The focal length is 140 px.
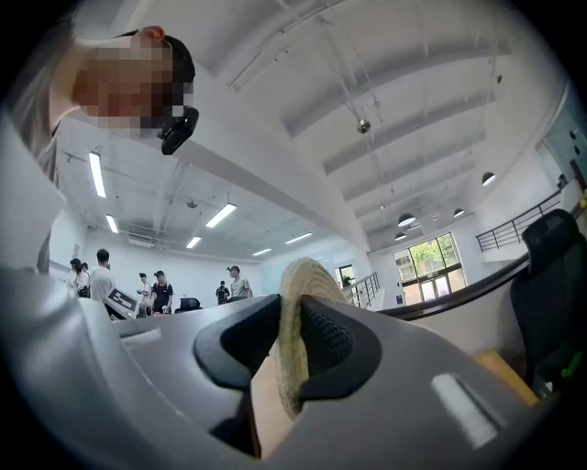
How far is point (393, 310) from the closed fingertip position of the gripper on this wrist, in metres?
0.750

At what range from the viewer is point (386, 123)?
2232 millimetres

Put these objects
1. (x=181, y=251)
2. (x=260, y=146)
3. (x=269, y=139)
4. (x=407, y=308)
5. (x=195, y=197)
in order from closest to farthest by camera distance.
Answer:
(x=407, y=308) → (x=260, y=146) → (x=269, y=139) → (x=195, y=197) → (x=181, y=251)

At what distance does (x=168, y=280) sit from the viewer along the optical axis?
13.103 ft

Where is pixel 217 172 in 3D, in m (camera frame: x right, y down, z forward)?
(-0.626, -0.487, 1.034)

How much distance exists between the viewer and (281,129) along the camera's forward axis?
200.4 cm

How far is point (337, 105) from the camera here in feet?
5.561

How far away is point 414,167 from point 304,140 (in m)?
3.584

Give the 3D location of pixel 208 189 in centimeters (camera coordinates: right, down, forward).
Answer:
(-207.6, -100.4, 306.5)

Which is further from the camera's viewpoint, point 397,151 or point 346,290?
point 397,151

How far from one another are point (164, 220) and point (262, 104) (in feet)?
14.547

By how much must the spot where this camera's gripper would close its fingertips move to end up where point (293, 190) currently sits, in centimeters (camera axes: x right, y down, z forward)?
(2.9, -54.1, 156.3)

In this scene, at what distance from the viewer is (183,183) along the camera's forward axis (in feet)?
8.683

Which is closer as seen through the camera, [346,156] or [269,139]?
[269,139]

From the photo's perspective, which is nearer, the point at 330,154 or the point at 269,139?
the point at 269,139

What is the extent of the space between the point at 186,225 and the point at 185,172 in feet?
8.836

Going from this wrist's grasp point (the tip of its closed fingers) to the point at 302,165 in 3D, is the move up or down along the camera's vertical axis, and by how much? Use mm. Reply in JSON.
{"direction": "up", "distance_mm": 1141}

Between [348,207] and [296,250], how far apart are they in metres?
3.170

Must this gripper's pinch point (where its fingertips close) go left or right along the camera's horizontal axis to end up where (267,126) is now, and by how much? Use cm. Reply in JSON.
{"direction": "left", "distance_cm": 34.0}

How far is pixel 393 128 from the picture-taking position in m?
2.349

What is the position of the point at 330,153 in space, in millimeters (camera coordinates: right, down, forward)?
(920, -1824, 3004)

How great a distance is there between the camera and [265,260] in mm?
7085

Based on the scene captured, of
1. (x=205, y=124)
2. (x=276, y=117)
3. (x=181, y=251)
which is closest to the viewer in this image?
(x=205, y=124)

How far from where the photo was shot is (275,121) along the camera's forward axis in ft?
6.332

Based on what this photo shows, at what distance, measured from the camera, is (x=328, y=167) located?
129.96 inches

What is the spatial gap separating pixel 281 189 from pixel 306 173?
1.039 meters

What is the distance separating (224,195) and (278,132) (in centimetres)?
230.8
